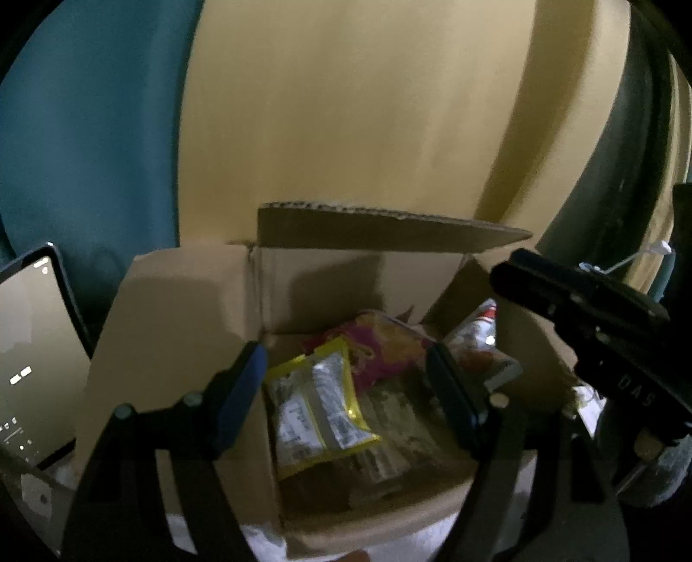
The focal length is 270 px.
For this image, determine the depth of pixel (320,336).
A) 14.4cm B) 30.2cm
B) 30.2cm
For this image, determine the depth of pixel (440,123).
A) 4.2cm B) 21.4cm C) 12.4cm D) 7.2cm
B) 21.4cm
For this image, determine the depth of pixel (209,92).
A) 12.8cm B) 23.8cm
A) 12.8cm
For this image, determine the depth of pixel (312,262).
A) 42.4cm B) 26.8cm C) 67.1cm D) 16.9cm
B) 26.8cm
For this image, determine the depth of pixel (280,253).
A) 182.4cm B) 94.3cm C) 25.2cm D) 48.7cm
C) 25.2cm
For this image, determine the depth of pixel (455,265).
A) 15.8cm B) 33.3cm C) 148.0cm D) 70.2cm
B) 33.3cm
